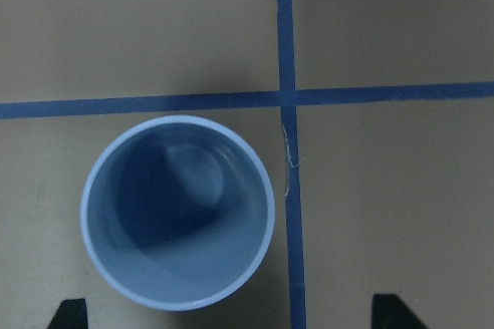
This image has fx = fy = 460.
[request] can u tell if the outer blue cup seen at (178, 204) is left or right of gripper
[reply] Left.
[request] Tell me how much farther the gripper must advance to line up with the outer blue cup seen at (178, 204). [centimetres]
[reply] Approx. 12.7 cm.
